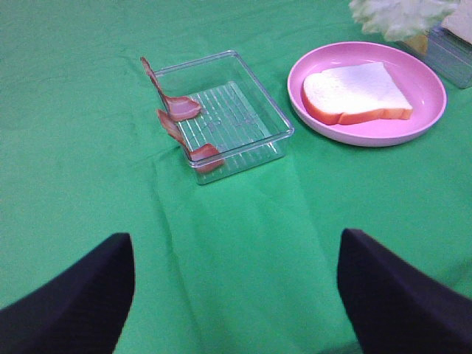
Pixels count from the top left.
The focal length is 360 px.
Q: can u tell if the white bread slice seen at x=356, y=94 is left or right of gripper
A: right
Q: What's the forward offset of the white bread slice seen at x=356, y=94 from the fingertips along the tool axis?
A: 40 cm
